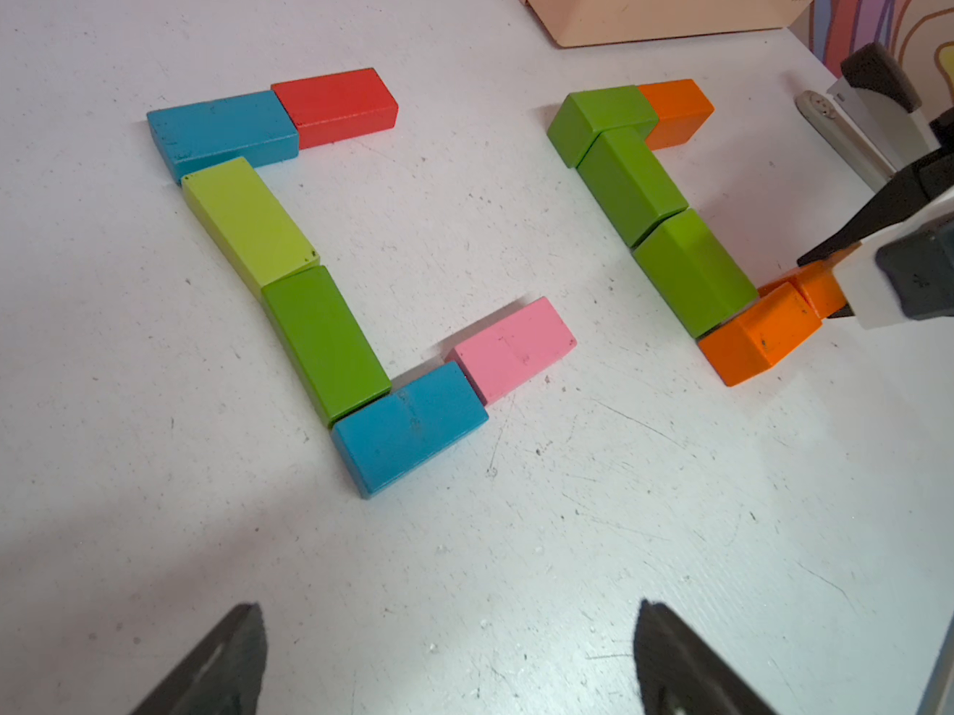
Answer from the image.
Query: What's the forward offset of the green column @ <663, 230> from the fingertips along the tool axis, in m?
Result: 0.216 m
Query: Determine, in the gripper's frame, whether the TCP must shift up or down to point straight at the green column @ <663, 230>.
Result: up
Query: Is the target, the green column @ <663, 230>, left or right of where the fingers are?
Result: right
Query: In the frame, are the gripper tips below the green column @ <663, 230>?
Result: yes
